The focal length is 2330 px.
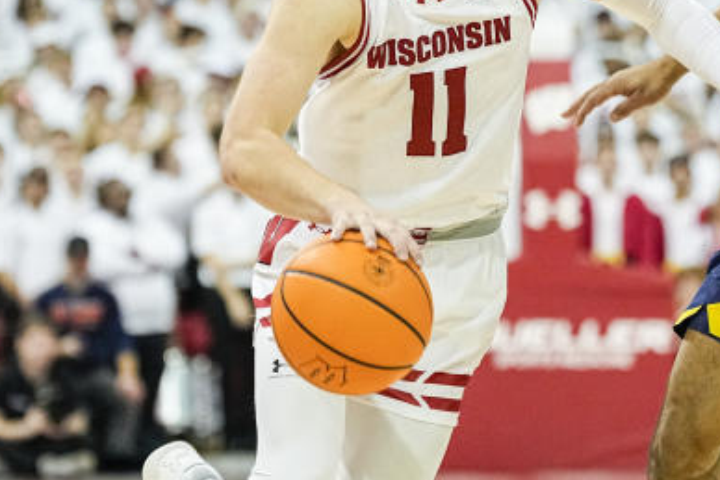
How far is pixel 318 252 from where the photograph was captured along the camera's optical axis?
4.63 m

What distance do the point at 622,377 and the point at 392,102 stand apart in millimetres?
8289

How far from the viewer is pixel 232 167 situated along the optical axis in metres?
4.74

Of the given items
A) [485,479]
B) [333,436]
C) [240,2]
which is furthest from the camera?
[240,2]

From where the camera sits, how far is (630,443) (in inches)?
522

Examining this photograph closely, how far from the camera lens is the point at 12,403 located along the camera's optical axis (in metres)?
13.3

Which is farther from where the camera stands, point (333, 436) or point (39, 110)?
point (39, 110)

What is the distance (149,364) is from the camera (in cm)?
1352

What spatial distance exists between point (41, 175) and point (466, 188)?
876 centimetres

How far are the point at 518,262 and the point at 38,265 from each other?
9.36 ft

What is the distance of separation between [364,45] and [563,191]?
320 inches

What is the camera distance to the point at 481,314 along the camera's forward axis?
5.26 m

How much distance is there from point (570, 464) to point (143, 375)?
98.5 inches

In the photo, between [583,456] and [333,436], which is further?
[583,456]

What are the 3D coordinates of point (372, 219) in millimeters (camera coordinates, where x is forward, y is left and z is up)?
(4584, -24, 40)

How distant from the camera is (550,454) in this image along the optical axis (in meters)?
13.2

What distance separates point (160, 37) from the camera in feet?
51.9

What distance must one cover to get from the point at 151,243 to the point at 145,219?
8.1 inches

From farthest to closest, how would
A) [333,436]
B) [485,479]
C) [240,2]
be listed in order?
[240,2]
[485,479]
[333,436]

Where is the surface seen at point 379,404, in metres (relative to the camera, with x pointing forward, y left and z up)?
(5.17, -0.04, -0.37)

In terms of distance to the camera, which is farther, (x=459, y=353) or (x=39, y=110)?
(x=39, y=110)

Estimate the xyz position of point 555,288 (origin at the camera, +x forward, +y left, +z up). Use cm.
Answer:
(1307, -110, -27)

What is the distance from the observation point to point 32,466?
43.7ft
